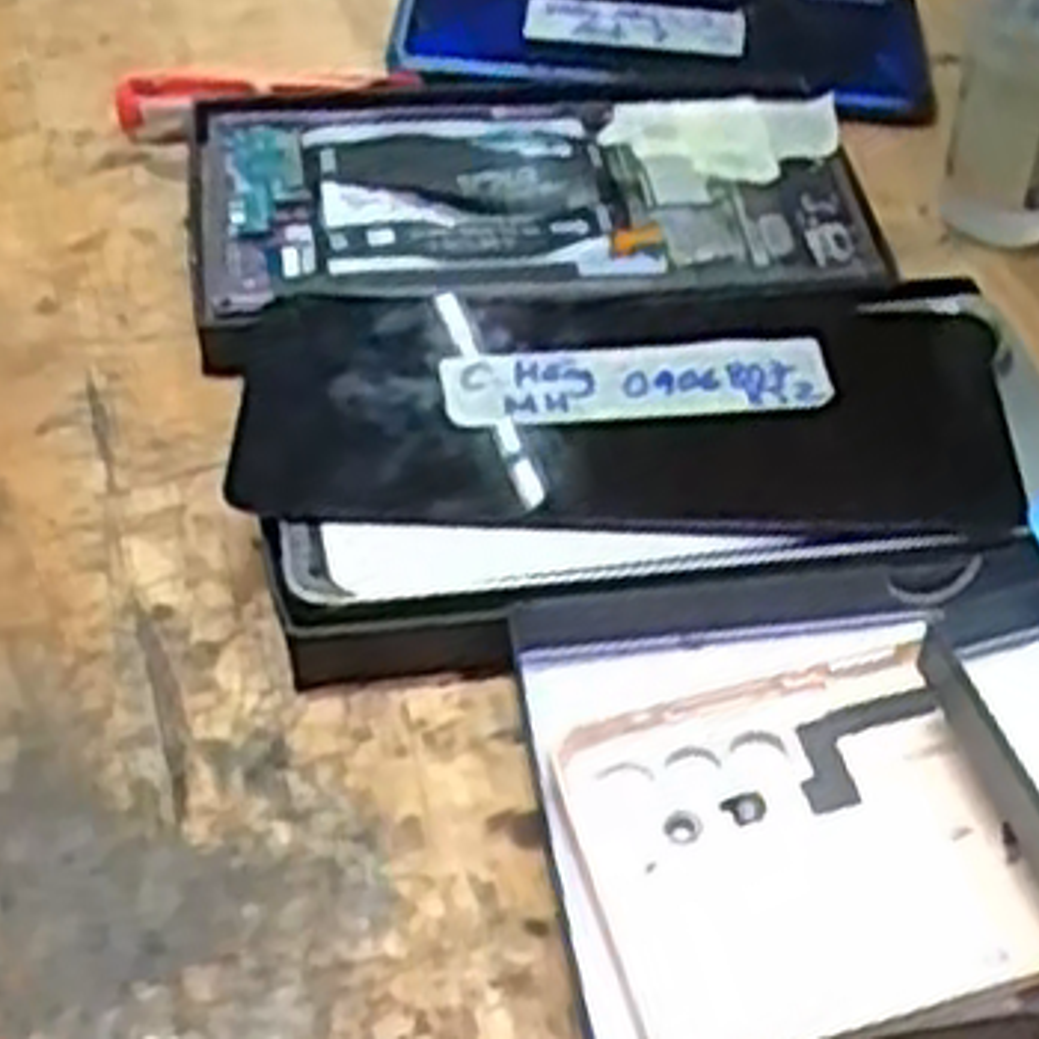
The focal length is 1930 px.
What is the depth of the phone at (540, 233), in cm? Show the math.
Edge pixels: (189, 242), (842, 149)
Real size across the line of sight ≈ 16.7 cm
Apparent size = √((842 - 189)² + (242 - 149)²) = 660 px
Distance from the camera = focal length · real size / apparent size = 1930 · 16.7 / 660 = 48.8 cm
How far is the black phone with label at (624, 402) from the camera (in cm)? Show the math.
Edge pixels: (234, 426), (1010, 426)
Real size across the line of sight ≈ 17.0 cm
Apparent size = 1010 - 234 = 776 px
Distance from the camera = focal length · real size / apparent size = 1930 · 17.0 / 776 = 42.3 cm
